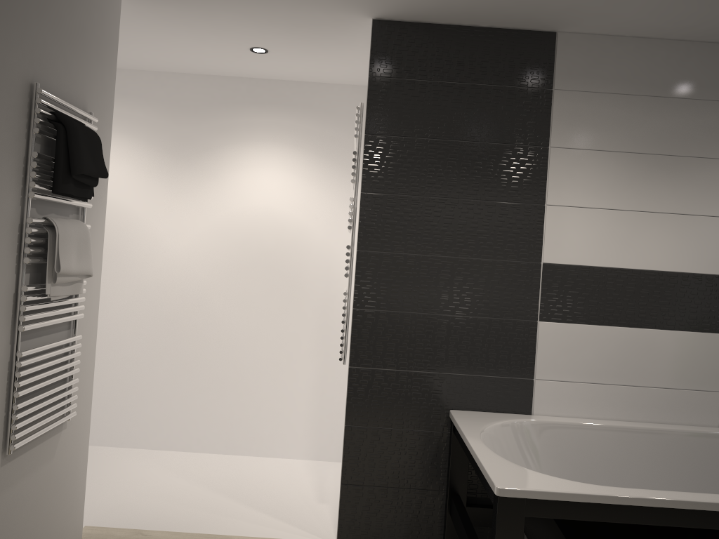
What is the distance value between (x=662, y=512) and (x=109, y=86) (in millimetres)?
2756

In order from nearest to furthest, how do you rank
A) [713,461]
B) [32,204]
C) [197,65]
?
[32,204] < [713,461] < [197,65]

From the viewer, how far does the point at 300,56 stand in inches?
144

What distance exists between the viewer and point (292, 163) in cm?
418

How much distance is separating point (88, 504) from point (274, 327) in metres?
1.49

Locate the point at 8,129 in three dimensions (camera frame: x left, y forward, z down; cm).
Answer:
(115, 204, -39)

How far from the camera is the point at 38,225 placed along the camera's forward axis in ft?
7.46

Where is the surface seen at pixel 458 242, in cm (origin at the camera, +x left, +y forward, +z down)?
(-48, 299, -3)

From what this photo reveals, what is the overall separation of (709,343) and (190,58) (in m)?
3.29

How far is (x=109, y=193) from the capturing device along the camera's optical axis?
418cm

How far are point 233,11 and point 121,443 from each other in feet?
9.41

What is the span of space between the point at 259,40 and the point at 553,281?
2.03 m

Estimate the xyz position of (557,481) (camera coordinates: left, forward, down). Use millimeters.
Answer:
(-657, 2068, 771)

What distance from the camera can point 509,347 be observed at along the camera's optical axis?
2984 millimetres

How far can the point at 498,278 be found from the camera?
299 centimetres

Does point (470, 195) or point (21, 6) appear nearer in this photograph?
point (21, 6)

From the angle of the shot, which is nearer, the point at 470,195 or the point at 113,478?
the point at 470,195

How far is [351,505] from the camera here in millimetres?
2972

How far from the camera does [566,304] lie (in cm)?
299

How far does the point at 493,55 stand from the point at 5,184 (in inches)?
85.3

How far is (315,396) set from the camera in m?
4.17

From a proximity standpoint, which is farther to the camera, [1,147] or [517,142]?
[517,142]

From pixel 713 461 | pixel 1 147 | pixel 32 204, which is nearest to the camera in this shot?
pixel 1 147
